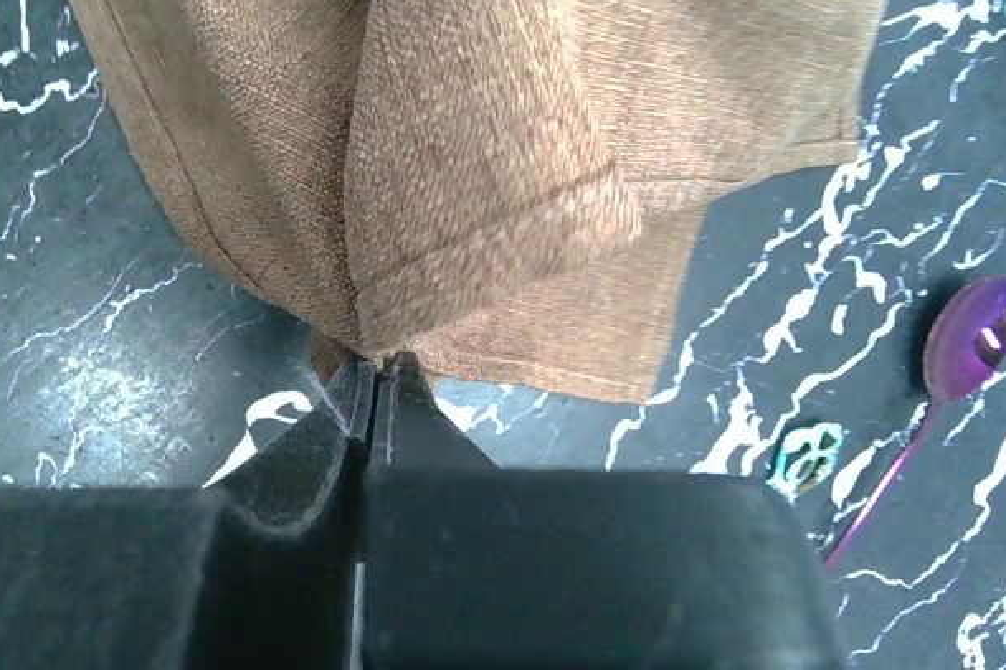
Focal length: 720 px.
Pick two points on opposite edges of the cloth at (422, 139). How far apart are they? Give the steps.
Actual size ≈ 24.8 cm
Endpoints: (128, 139), (854, 139)
Size in pixels = 854 − 128 = 726 px
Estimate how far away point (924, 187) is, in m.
0.282
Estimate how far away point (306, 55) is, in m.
0.158
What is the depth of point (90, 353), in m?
0.214
